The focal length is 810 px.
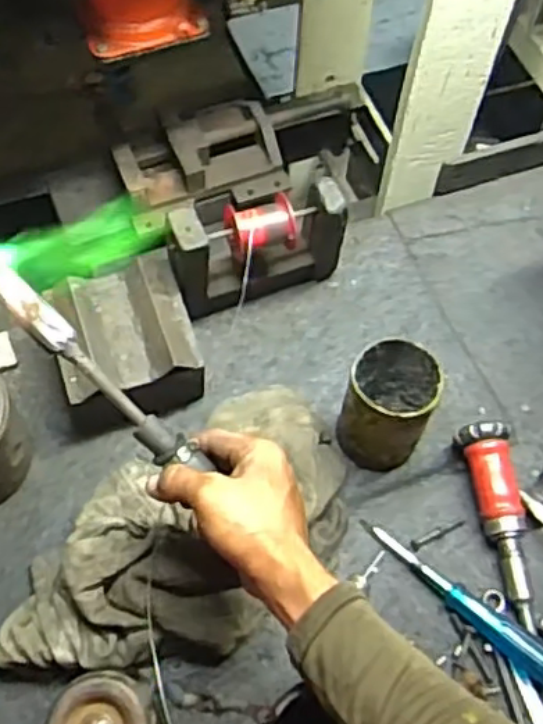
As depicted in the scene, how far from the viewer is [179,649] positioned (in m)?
0.65

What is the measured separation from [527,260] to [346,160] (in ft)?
2.13

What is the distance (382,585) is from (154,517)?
0.21 m

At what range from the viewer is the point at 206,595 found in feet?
2.09

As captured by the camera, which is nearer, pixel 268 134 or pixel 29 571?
pixel 29 571

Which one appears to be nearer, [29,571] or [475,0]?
[29,571]

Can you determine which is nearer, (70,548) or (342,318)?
(70,548)

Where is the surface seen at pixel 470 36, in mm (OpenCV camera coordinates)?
(219, -359, 889)

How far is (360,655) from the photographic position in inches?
18.24

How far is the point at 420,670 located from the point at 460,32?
0.69 meters

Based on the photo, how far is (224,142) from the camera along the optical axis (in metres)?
1.08

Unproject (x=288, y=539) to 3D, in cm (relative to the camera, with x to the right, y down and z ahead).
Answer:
(1.1, 11.3, 51.5)

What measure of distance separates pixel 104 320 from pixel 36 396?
11.6cm

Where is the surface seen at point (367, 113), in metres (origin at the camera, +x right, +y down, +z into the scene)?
(0.161, -0.419, 1.356)

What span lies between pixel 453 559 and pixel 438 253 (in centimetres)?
33.9

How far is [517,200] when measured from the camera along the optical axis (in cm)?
92.8

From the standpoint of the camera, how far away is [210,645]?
65.0cm

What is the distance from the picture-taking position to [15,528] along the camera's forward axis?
721 millimetres

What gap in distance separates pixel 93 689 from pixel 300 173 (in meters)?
1.08

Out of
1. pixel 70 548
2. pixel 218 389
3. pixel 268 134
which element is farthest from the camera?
pixel 268 134

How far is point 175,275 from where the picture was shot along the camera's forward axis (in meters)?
0.74

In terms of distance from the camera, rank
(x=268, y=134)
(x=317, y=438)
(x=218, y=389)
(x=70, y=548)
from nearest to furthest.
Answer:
(x=70, y=548), (x=317, y=438), (x=218, y=389), (x=268, y=134)

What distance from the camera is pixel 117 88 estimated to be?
2.30 m
